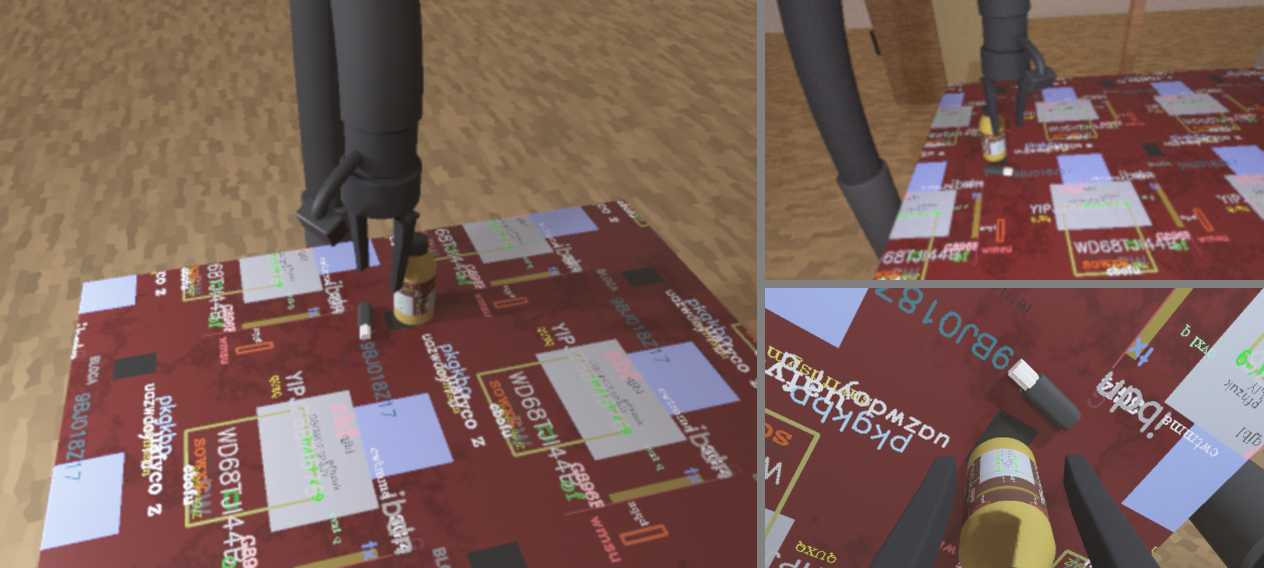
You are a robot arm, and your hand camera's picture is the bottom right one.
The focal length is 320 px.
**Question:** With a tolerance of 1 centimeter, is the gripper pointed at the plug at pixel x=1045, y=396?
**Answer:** No

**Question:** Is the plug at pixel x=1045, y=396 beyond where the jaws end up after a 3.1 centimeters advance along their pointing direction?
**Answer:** Yes

